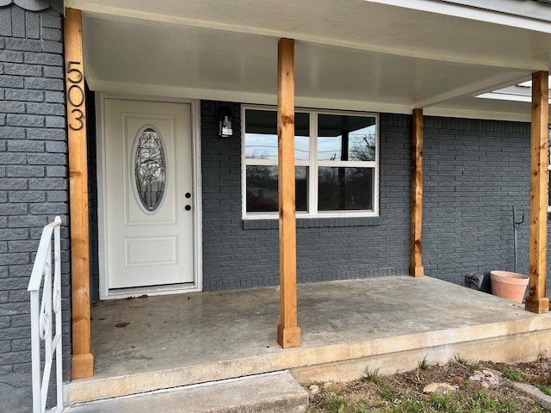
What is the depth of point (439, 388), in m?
2.693
